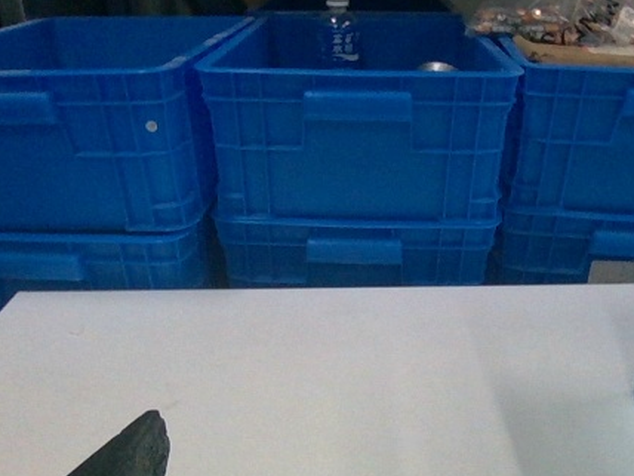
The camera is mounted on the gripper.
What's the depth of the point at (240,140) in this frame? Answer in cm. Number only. 60.9
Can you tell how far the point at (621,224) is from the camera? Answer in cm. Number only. 64.0
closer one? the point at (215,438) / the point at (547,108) point at (215,438)
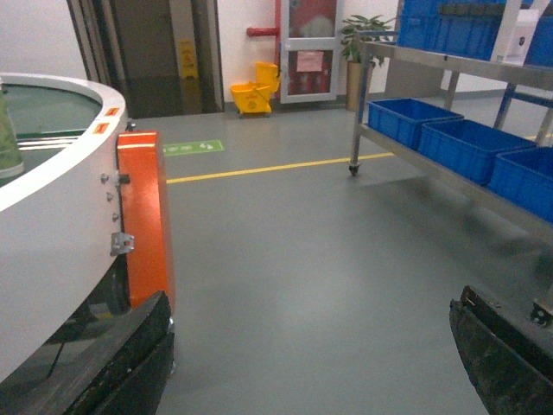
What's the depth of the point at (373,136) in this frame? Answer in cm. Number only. 220.6
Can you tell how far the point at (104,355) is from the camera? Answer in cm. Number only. 7.3
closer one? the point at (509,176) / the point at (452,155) point at (509,176)
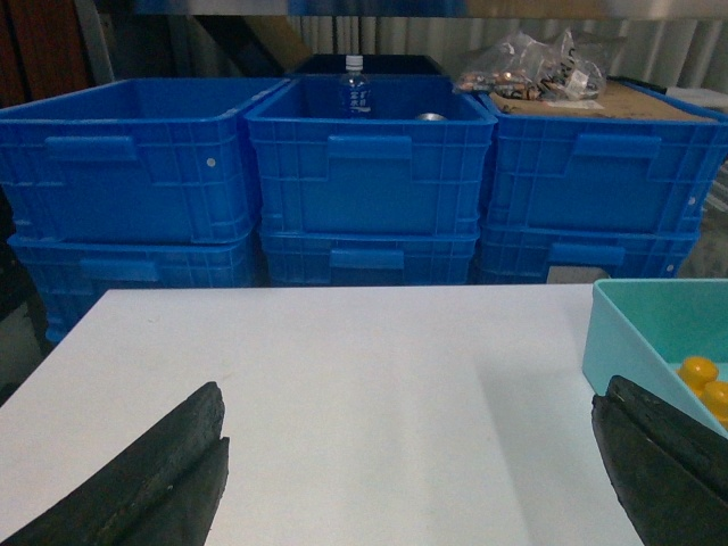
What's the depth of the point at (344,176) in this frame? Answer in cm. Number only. 58.9
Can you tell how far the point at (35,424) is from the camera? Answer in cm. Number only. 40.8
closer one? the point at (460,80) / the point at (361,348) point at (361,348)
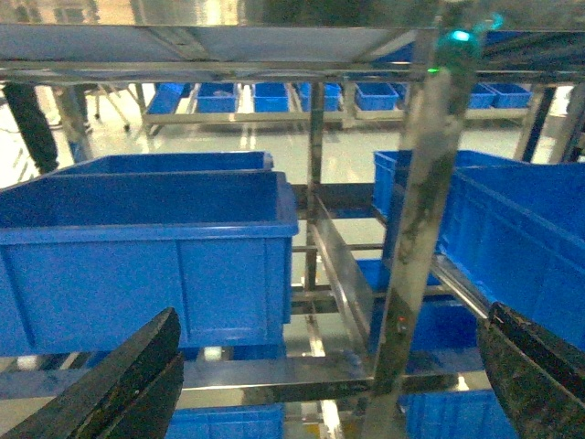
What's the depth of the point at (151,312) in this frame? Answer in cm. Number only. 44.7
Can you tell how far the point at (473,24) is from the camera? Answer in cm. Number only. 25.4
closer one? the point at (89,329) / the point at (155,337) point at (155,337)
